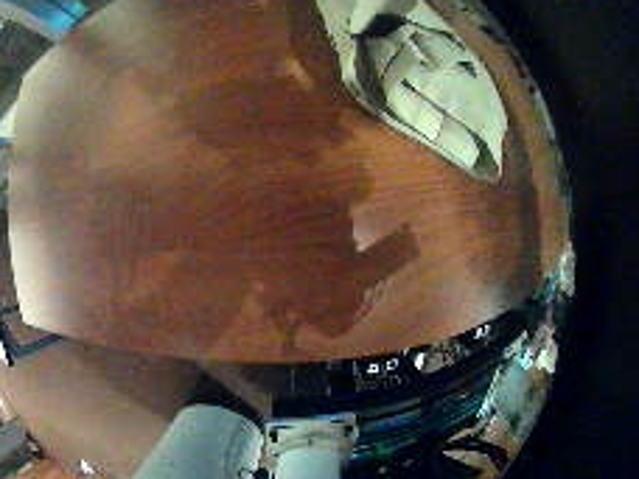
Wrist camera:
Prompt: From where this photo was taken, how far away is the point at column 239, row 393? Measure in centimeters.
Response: The depth is 91.8 centimeters.

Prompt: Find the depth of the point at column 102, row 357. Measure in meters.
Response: Depth: 0.731 meters.

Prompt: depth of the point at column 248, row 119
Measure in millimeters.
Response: Somewhere near 173 millimeters.

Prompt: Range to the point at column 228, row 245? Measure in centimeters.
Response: 17.2 centimeters or so.

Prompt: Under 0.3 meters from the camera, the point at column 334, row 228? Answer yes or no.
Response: Yes.

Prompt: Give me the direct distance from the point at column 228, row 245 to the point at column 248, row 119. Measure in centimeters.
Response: Roughly 11.9 centimeters.

